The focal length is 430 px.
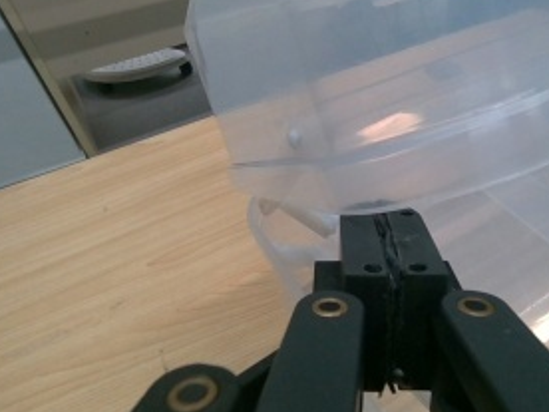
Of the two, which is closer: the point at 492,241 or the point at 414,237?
the point at 414,237

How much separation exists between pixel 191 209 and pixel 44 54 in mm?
1112

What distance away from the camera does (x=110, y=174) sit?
17.85 inches

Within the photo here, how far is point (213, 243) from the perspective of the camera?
36.2 centimetres

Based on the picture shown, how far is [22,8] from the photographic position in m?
1.194

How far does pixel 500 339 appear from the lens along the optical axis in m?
0.061

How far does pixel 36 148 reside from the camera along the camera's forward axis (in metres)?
1.376

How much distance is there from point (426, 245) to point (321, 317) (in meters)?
0.031

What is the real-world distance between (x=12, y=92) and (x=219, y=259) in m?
1.178

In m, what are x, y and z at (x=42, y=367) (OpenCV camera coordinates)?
(-0.151, 0.107, 0.304)

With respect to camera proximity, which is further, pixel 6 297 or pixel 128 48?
pixel 128 48

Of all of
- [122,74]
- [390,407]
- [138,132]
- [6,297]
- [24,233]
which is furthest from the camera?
[122,74]

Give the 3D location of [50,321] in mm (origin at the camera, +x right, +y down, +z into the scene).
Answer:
(-159, 83, 332)

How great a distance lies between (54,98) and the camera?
132.4cm

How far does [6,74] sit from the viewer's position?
4.045 feet

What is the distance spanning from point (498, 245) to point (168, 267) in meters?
0.254

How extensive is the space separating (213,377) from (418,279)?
0.040 m

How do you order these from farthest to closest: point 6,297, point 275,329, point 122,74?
1. point 122,74
2. point 6,297
3. point 275,329

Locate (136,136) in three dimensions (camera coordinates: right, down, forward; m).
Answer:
(-0.487, -0.249, 1.629)

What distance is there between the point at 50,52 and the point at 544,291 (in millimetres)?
1359

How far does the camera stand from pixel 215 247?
358mm

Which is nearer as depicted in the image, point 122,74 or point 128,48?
point 128,48

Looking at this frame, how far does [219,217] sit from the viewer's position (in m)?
0.384
